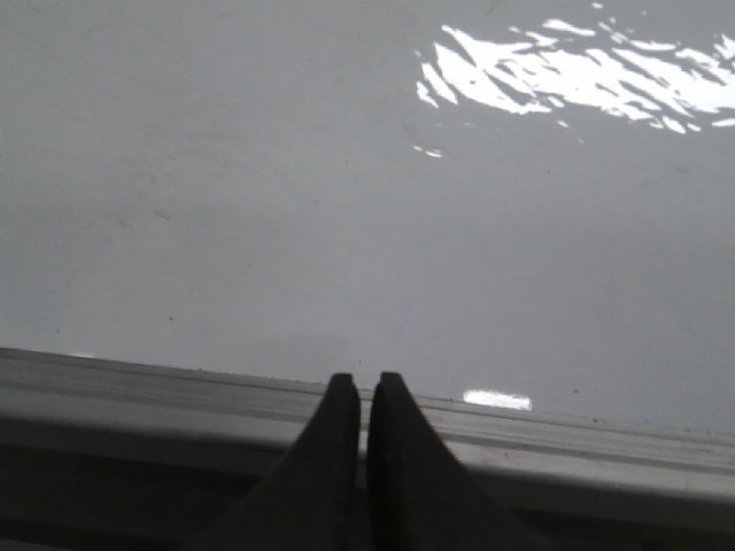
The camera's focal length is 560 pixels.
nearer the camera? the point at 8,85 or the point at 325,464
=> point at 325,464
Find which of the point at 237,36 and the point at 236,348 lies farther from the camera.
=> point at 237,36
From where this photo was taken, how far away is the point at 701,162, in cm?
=> 18.5
how far away is the point at 191,286 from the camera in this shot
I need it in cm.
=> 17.2
What's the 3D distance the point at 236,348 to the point at 701,162, in cm?
=> 15.8
Give me the depth of the point at 530,179. I need it in cm.
=> 18.4
